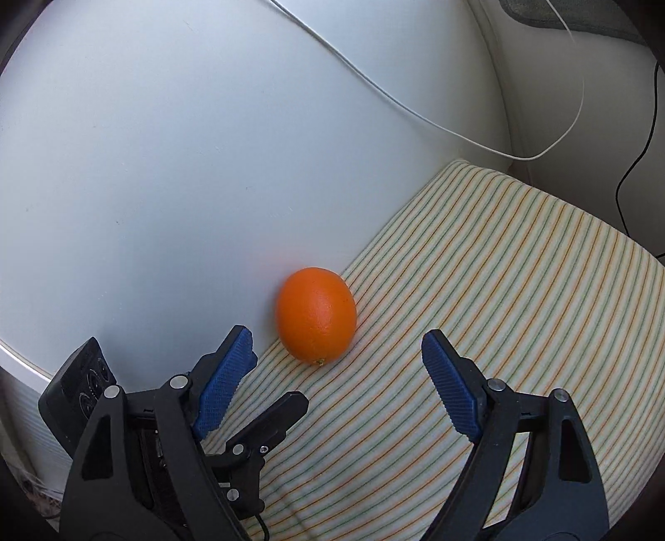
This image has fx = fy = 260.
To fit around the orange, the fingers should spread 2.3 inches.
